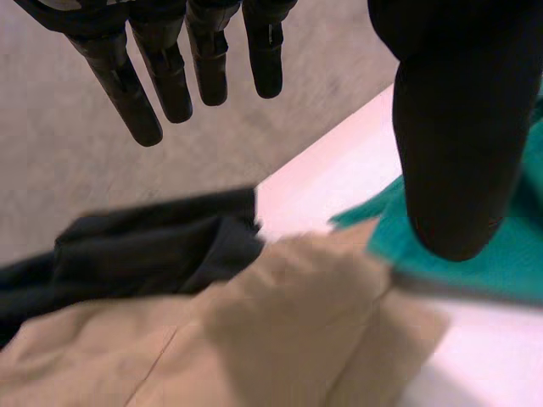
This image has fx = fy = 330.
The distance between the lens and the surface at [262, 170] is 25.4 in.
Along the camera's viewing axis, the surface at [298, 100] is 25.7 in out.
The z-distance from the camera to the surface at [288, 231] is 15.0 in.
Measured in 3D, the distance from the surface at [489, 358] to the surface at [298, 100] is 22.6 in.
